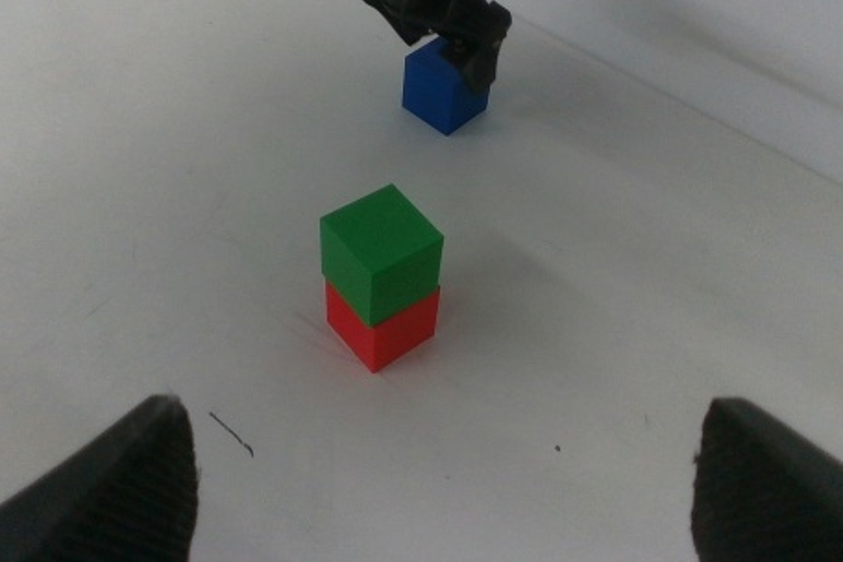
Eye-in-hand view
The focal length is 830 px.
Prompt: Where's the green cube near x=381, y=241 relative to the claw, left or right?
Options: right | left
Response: left

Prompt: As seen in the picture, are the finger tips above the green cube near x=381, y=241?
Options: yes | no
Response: no

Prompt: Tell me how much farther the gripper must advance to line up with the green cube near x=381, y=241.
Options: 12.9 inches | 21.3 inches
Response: 12.9 inches

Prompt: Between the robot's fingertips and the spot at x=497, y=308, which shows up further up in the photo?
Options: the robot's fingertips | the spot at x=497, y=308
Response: the spot at x=497, y=308

